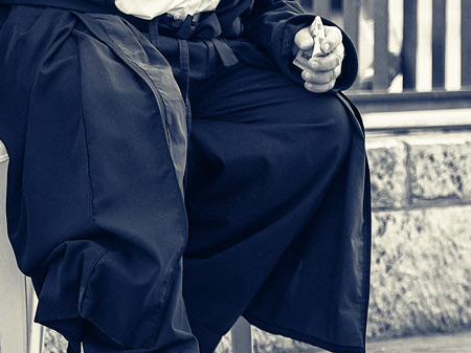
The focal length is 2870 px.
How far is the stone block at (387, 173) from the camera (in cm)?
966.4
